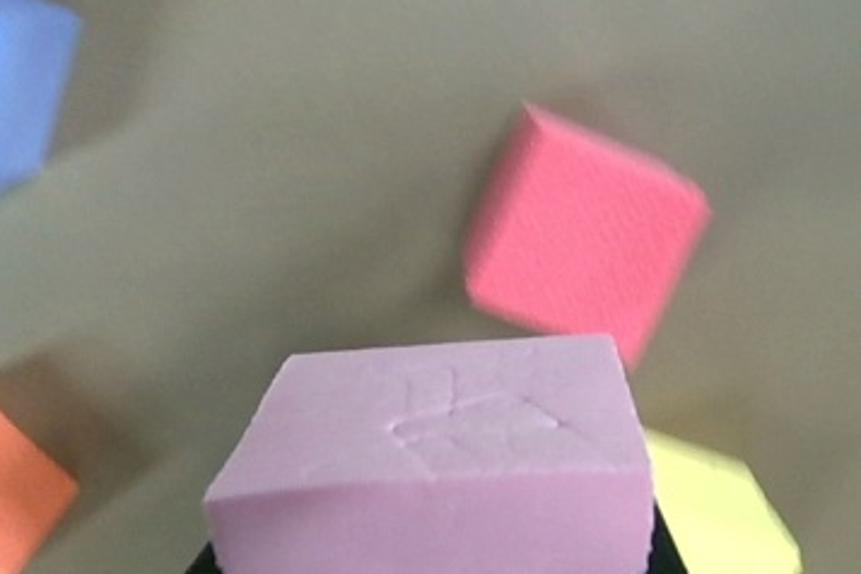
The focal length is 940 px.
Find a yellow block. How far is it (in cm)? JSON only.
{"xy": [727, 529], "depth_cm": 32.6}
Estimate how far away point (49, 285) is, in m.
0.352
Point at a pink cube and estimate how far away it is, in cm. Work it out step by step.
Position in the image: (432, 512)
Endpoints: (220, 560), (646, 545)
Size in the image = sqrt((646 - 220)^2 + (560 - 545)^2) = 426 px
Actual size: about 5.7 cm
Depth = focal length * actual size / size in the image = 940 * 5.7 / 426 = 12.6 cm
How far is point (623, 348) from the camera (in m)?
0.310
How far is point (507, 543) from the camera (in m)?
0.121
